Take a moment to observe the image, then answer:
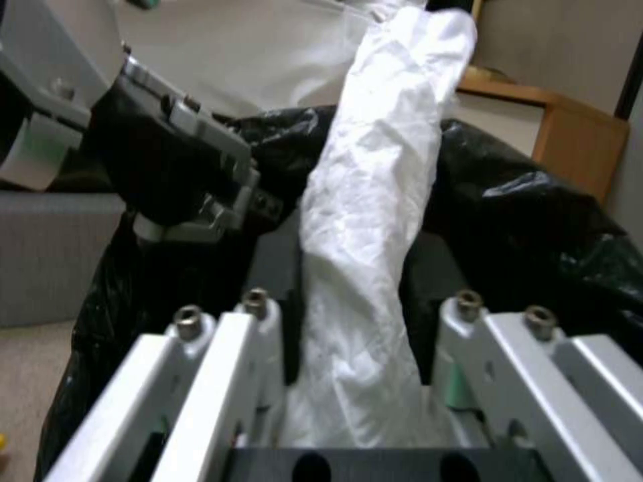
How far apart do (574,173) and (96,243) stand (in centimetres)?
81.5

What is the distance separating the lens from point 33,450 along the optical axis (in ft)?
1.321

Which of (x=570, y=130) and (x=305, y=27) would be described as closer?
(x=570, y=130)

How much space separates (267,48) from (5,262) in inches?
20.25

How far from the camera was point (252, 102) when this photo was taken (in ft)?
2.045

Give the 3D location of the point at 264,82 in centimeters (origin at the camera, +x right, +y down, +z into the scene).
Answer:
(-11.2, -23.5, 63.3)

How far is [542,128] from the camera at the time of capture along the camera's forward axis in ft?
1.483

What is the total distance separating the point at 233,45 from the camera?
593 millimetres

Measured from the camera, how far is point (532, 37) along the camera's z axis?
74.3cm

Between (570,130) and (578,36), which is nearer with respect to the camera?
(570,130)

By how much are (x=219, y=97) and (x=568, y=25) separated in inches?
28.96

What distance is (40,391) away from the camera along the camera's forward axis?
0.468m

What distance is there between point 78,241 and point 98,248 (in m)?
0.031

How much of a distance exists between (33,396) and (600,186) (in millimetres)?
977

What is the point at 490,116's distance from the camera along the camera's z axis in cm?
50.7

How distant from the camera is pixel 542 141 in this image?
454 mm

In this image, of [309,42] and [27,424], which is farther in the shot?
[309,42]

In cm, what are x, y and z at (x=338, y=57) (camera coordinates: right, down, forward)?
(3.6, -29.9, 69.6)

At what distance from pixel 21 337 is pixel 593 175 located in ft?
3.328

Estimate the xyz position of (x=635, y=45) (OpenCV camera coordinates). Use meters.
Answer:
(0.582, -0.275, 0.595)

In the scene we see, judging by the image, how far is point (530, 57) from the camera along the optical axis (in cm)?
75.0
